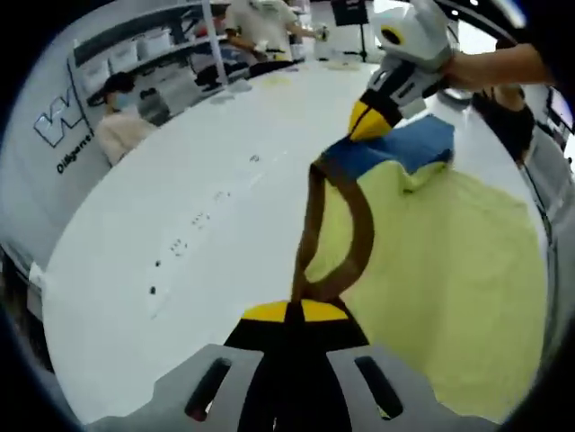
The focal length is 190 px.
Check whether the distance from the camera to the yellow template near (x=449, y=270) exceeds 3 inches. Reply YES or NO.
YES
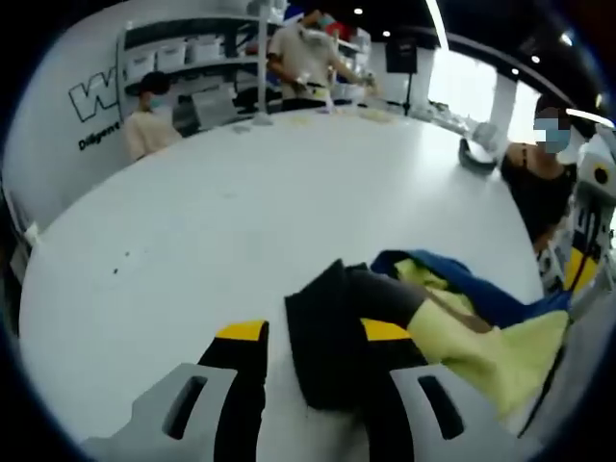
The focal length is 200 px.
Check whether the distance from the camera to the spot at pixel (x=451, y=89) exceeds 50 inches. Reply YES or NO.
YES
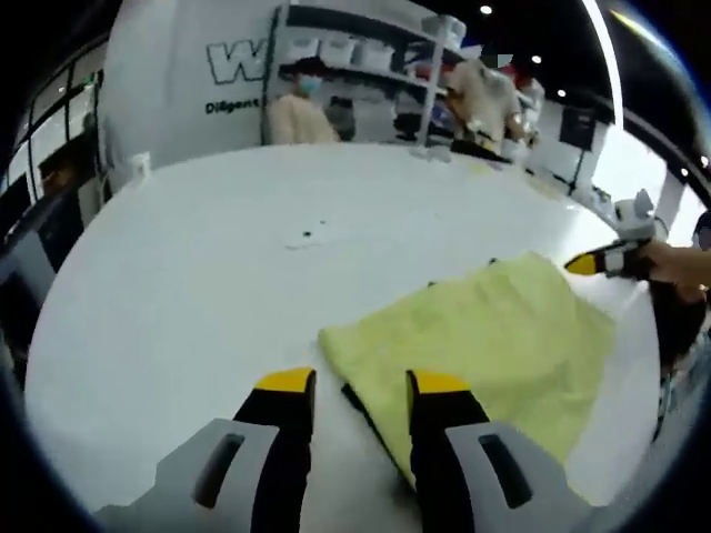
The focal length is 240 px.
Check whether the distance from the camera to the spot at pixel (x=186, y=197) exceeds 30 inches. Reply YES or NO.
NO
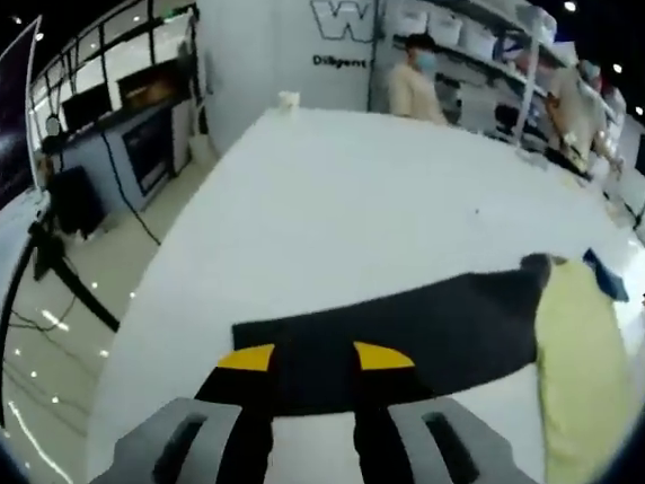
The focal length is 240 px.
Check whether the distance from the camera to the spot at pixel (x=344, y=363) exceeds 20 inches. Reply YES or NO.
NO
